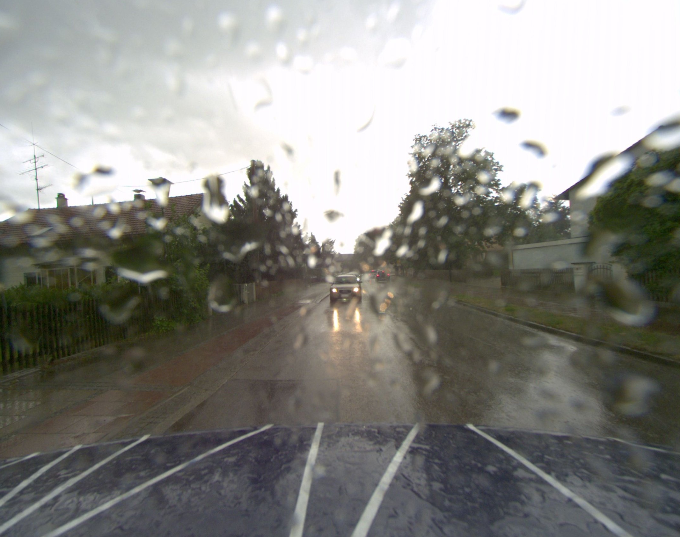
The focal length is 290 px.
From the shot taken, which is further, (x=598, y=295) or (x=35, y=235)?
(x=35, y=235)

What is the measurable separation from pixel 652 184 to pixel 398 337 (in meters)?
8.48

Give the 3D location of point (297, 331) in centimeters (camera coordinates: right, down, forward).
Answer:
(-129, 184, 838)

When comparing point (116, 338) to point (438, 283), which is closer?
point (116, 338)

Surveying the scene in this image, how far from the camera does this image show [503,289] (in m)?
17.1

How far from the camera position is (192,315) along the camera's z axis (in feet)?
29.7

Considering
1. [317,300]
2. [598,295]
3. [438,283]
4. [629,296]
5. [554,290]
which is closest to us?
[629,296]

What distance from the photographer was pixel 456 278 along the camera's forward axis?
2450 cm

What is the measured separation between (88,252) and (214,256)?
796 cm

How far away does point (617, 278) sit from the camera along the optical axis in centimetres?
1006

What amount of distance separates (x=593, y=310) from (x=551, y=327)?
5.10 metres

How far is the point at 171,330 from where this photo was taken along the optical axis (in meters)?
7.64

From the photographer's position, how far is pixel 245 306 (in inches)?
557

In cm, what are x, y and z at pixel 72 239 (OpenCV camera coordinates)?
(-1494, -160, 1523)

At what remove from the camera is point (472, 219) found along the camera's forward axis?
28305mm

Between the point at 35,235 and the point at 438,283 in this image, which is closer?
the point at 35,235

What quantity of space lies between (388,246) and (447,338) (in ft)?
174

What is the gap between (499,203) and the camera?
26.8m

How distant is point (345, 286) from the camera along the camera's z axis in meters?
16.3

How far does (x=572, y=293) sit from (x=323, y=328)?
1017 centimetres

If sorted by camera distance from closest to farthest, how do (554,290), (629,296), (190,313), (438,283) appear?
(190,313) < (629,296) < (554,290) < (438,283)

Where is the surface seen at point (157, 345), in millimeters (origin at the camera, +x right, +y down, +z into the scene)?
(-4747, 1990, 7100)

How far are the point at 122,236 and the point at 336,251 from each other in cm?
4956
